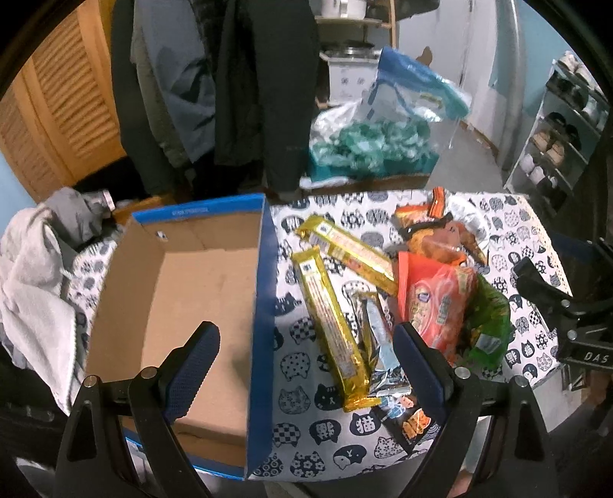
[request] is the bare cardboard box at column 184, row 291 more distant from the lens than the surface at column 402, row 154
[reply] No
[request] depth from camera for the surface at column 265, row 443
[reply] Approximately 19.0 centimeters
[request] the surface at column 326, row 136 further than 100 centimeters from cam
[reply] No
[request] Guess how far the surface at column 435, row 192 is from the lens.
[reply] Approximately 36.3 centimeters
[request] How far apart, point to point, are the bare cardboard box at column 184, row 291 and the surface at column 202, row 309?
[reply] Approximately 5.0 centimeters
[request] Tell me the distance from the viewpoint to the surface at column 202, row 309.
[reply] Approximately 32.7 centimeters
